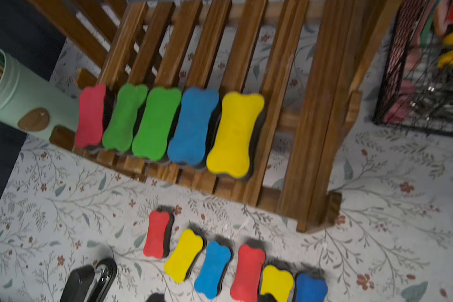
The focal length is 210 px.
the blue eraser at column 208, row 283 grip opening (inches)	1.3
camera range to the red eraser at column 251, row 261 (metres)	0.294
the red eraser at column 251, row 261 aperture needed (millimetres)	33
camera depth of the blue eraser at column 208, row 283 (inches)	12.0
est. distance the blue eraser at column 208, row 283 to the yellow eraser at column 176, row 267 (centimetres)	5.4
